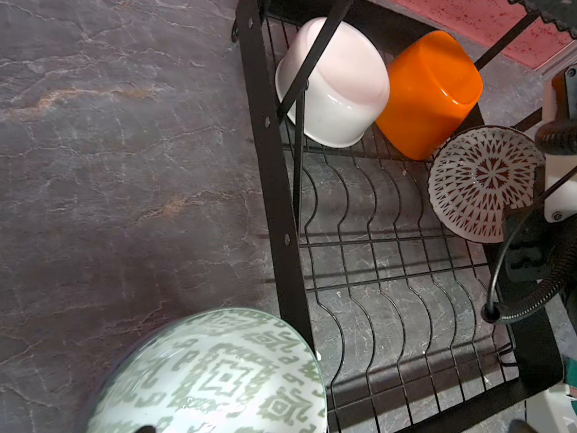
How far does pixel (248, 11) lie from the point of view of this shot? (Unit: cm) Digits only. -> 33.3
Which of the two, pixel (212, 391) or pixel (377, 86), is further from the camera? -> pixel (377, 86)
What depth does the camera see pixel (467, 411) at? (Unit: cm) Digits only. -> 28.9
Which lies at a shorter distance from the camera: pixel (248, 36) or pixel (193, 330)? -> pixel (193, 330)
